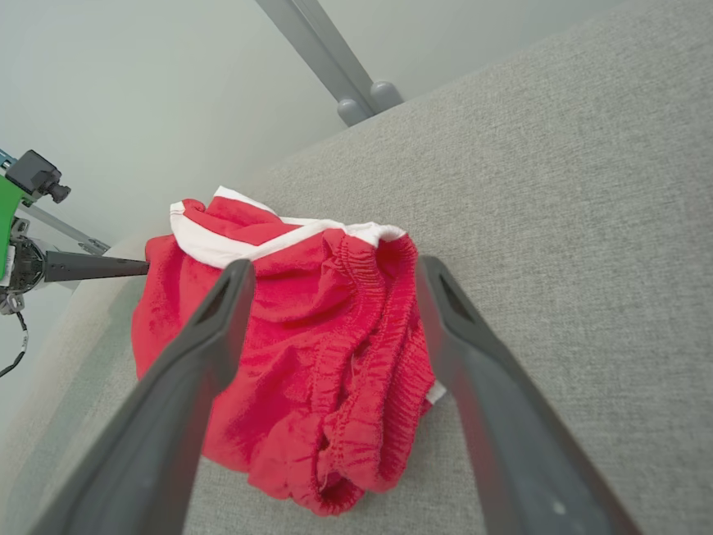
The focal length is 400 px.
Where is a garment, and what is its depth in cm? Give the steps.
Pixel: (321, 406)
Opposite edges: (256, 486), (316, 220)
Size in pixels = sqrt((316 - 256)^2 + (486 - 220)^2) = 273 px
Actual size ≈ 12.7 cm
Depth = focal length * actual size / size in pixels = 400 * 12.7 / 273 = 18.6 cm
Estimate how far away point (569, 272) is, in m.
0.167
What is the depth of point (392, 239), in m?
0.182
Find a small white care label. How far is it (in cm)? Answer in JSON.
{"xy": [4, 281], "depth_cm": 31.9}
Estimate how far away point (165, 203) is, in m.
1.031
